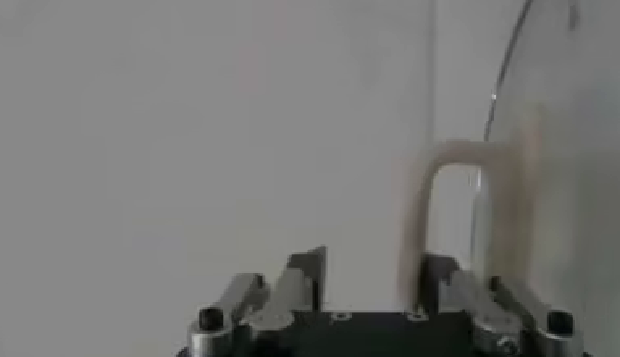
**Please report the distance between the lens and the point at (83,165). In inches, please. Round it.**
About 20 in.

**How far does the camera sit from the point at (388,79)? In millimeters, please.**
It's 504 mm away.

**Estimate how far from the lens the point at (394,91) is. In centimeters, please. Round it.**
51 cm, roughly.

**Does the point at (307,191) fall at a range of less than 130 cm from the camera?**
Yes.

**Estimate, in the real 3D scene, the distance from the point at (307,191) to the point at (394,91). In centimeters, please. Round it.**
Just about 13 cm.

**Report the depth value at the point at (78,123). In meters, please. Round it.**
Maybe 0.50 m.

